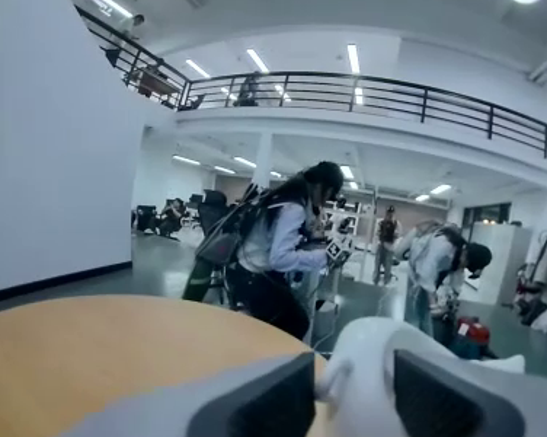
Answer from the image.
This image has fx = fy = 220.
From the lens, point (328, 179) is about 110 centimetres away.
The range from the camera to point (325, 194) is 112 centimetres.
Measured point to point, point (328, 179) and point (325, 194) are 8 centimetres apart.
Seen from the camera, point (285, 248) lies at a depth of 98 centimetres.
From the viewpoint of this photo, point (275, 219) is 103 centimetres away.
